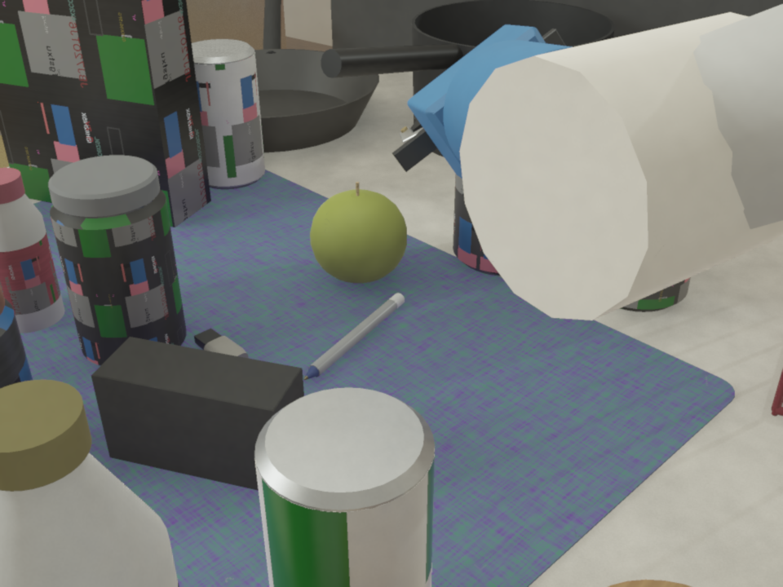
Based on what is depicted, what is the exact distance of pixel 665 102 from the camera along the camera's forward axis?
264mm

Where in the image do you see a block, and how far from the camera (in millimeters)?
(190, 408), 448 millimeters

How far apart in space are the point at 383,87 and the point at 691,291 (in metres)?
0.535

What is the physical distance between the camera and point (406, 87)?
1054mm

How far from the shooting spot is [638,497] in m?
0.461

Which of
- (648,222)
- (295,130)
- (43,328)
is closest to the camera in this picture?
(648,222)

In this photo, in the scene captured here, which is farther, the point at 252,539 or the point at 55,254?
the point at 55,254

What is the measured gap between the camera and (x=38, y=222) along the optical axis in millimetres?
575

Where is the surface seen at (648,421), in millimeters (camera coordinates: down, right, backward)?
(76, 151, -512)

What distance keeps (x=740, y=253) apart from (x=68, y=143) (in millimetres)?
586

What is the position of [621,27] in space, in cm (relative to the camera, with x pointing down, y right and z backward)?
(-28.4, 24.6, -92.7)

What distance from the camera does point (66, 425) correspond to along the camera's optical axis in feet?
0.733

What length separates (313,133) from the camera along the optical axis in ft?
2.855

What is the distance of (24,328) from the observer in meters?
0.595

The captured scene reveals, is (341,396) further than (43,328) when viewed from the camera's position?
No

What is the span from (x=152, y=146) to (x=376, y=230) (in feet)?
0.701

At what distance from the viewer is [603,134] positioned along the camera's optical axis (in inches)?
10.32

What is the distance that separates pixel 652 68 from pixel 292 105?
75.2cm

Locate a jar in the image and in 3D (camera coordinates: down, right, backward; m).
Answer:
[117, 253], at (-0.023, -0.161, -0.511)
